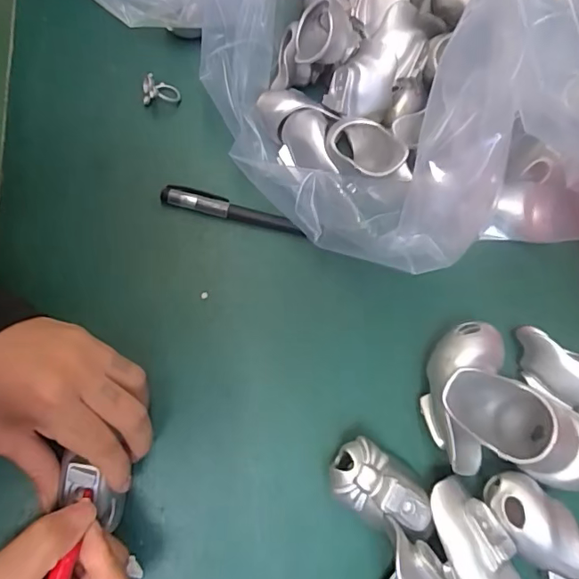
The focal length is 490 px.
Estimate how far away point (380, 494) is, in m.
0.243
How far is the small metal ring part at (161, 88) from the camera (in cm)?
34.2
